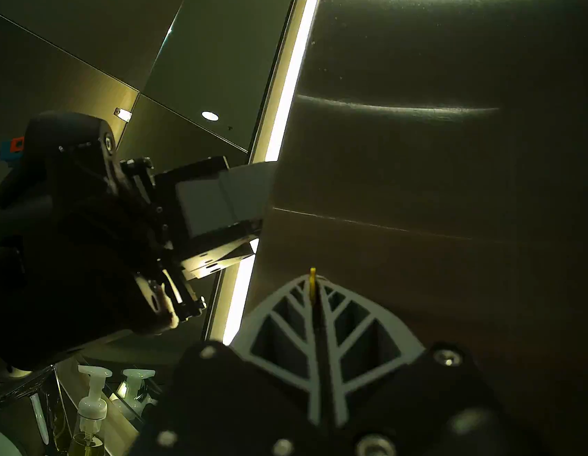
Q: depth from camera for point (507,147)
(Unit: mm) Leave out the unit.
A: 129
Q: please estimate depth for point (289,195)
(Unit: mm) Leave out the unit.
A: 145
Q: Seen from the camera, which is farther off, point (244,177) or point (197,425)?
A: point (244,177)
Q: Estimate the camera's range to point (228,172). (Unit: mm) Leave out the unit.
A: 146
Q: what depth is point (343,196) at
(Unit: mm) Leave out the unit.
A: 141
Q: Find the depth of point (363,150). (Unit: mm) Leave out the unit.
A: 143
Q: Tell me the distance between point (197,425) and point (363,150). (Unit: mm) Leave out the unit.
A: 117
